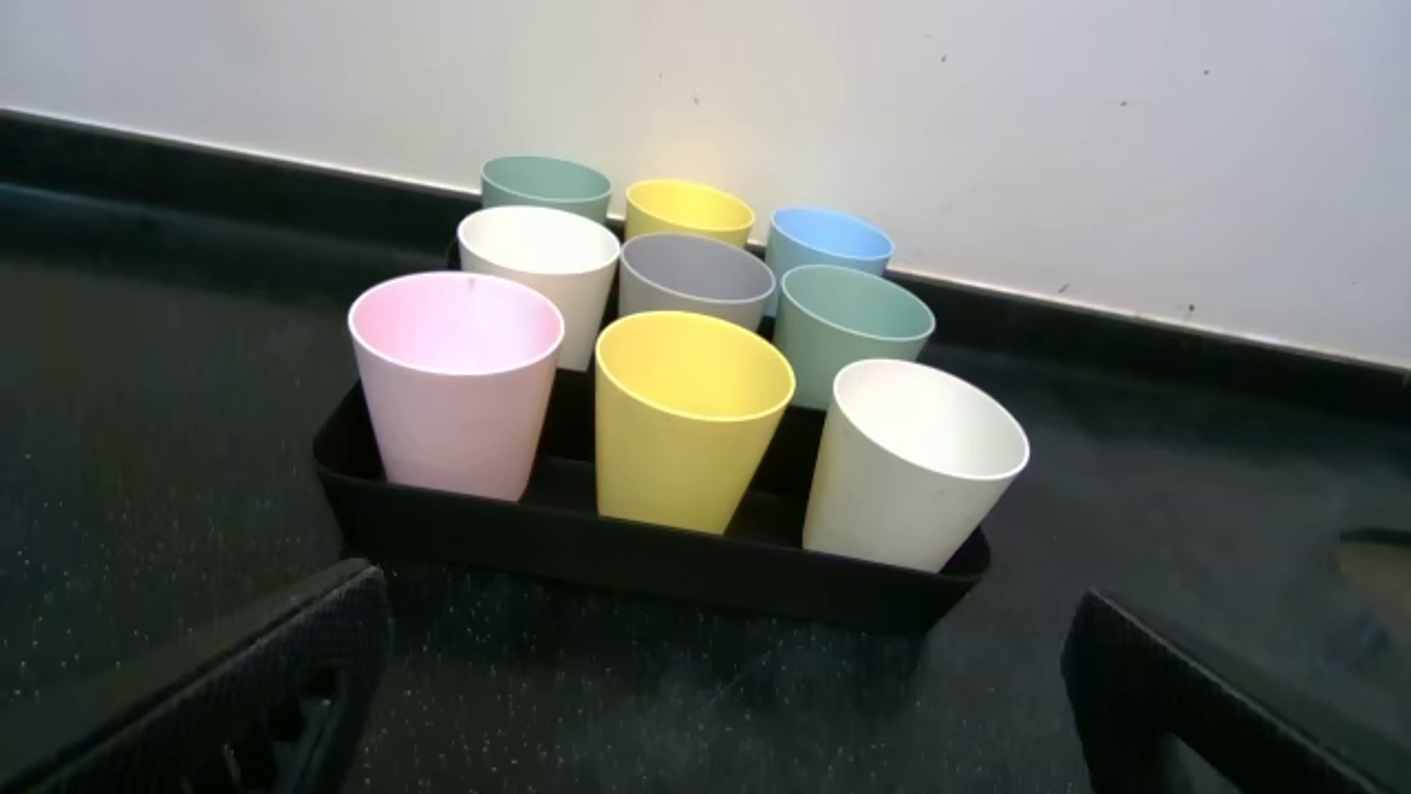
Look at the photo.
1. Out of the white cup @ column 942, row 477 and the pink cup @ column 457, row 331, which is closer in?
The white cup
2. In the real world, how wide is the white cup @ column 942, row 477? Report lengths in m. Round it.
0.06 metres
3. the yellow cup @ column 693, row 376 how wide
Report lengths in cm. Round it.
7 centimetres
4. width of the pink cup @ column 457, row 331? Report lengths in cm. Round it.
7 centimetres
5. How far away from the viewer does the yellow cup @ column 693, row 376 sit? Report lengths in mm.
312 millimetres
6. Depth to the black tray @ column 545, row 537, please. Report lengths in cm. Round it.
27 centimetres
